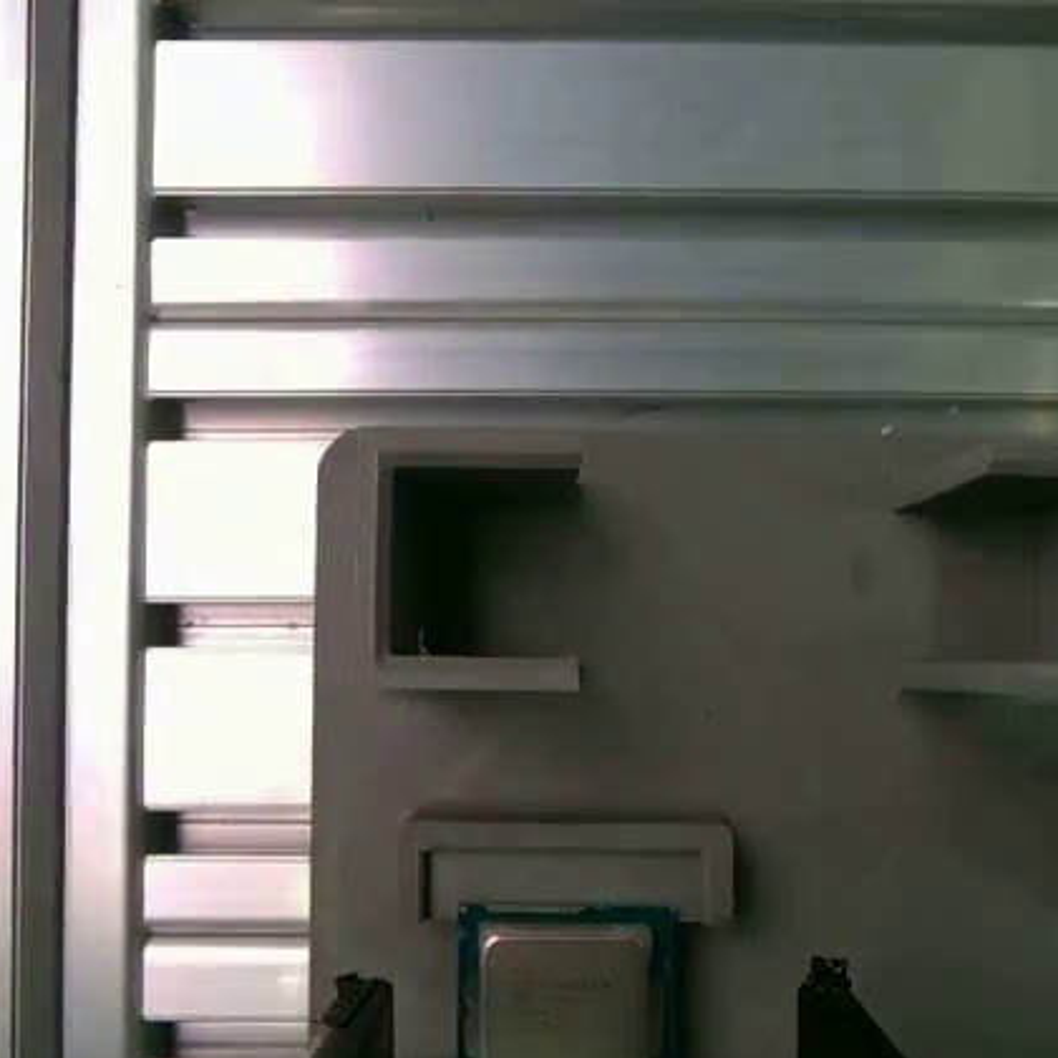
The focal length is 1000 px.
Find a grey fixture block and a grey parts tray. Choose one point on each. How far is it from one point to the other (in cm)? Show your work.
Grey fixture block: at (515, 862), depth ≈ 17.2 cm
Grey parts tray: at (666, 631), depth ≈ 18.3 cm
Gap across the image ≈ 4.8 cm
Depth gap = 18.3 - 17.2 = 1.1 cm
Distance = √(gap across the image² + depth gap²) = √(4.8² + 1.1²) = 4.9 cm
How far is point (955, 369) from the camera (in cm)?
19.3
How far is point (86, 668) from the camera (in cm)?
18.8
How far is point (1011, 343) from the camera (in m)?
0.193
